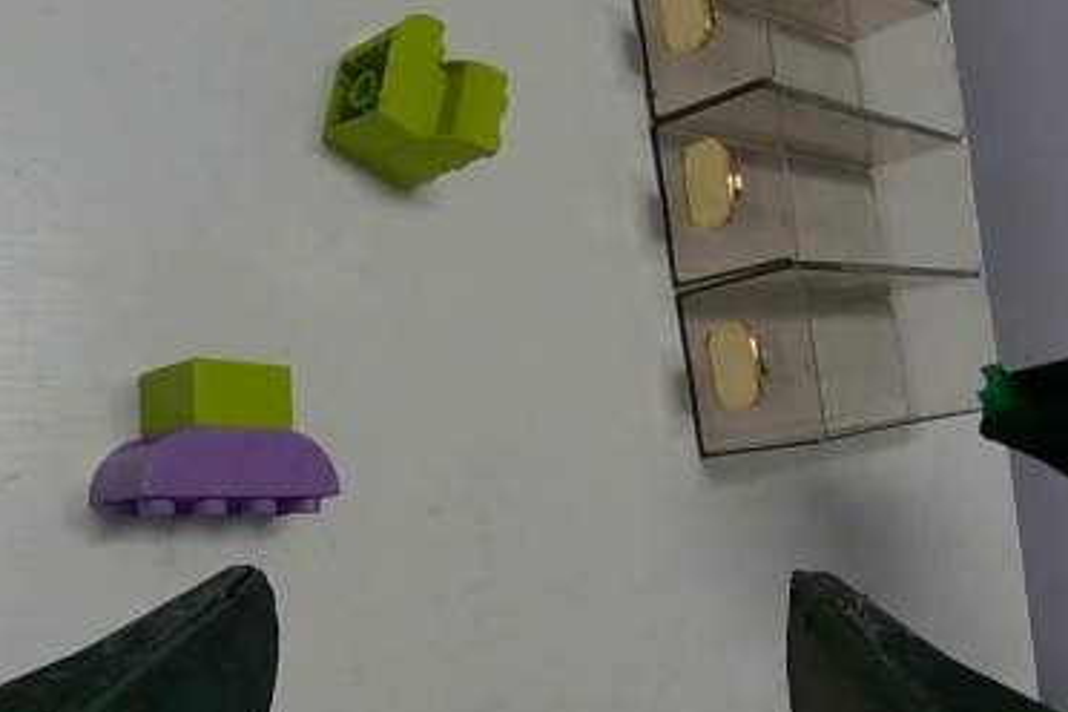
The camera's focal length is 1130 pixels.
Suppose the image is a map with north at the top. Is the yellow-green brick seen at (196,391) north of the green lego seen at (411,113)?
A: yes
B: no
B
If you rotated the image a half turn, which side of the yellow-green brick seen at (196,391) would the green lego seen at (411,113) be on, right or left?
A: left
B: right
A
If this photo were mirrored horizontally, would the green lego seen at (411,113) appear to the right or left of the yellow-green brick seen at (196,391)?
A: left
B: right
A
